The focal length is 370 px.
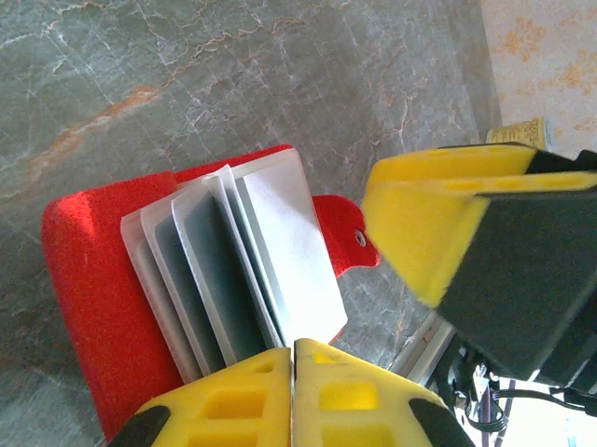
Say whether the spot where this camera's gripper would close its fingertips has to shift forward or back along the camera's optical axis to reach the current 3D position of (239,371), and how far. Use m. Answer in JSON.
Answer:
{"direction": "back", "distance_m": 0.019}

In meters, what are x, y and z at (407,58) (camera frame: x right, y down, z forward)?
(0.095, -0.139, 0.305)

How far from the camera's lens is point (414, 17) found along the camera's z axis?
32.4 centimetres

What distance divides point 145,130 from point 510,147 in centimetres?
14.0

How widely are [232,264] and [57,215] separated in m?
0.049

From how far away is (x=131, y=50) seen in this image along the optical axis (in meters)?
0.132

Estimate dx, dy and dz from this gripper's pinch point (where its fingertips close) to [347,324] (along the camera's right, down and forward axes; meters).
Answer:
(0.030, 0.024, 0.120)

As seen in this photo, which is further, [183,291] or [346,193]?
[346,193]

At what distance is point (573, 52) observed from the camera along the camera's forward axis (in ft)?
1.594

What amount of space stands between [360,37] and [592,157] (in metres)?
0.170

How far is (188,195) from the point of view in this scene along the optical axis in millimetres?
104

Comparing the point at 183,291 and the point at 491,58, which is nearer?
the point at 183,291

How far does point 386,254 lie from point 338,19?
0.183 m

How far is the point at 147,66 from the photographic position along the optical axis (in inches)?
5.35

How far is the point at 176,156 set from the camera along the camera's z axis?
14.2cm

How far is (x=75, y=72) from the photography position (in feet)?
0.385

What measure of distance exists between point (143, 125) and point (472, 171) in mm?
127

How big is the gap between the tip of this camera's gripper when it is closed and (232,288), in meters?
0.031

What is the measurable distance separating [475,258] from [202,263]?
2.91 inches

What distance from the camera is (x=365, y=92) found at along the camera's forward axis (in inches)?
9.83

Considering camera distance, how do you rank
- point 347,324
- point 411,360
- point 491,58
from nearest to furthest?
point 347,324 → point 411,360 → point 491,58

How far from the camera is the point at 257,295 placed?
0.387 ft

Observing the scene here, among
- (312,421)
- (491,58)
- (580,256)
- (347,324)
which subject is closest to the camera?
(312,421)

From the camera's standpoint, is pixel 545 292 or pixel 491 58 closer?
pixel 545 292

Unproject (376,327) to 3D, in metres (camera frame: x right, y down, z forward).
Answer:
(0.053, 0.066, 0.236)

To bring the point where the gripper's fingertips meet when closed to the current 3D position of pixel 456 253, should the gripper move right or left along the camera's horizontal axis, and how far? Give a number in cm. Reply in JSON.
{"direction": "right", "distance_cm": 4.2}

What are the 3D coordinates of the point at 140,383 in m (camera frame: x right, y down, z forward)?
(-0.038, 0.040, 0.091)
